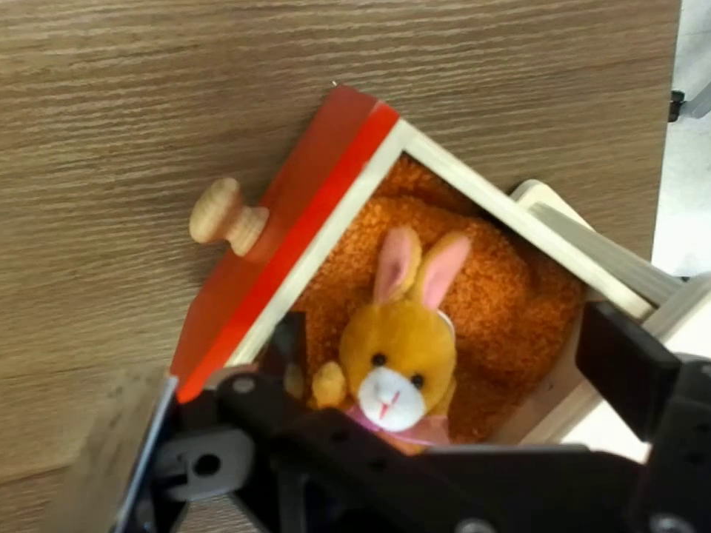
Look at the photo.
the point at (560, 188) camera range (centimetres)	26.4
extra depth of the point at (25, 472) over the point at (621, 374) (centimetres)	14.4
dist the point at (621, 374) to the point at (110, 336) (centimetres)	21.9
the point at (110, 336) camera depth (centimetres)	25.7
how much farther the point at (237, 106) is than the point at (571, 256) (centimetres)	5.4
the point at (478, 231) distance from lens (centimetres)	19.3
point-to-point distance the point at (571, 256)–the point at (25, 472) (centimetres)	28.4
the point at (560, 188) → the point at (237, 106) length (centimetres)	15.6
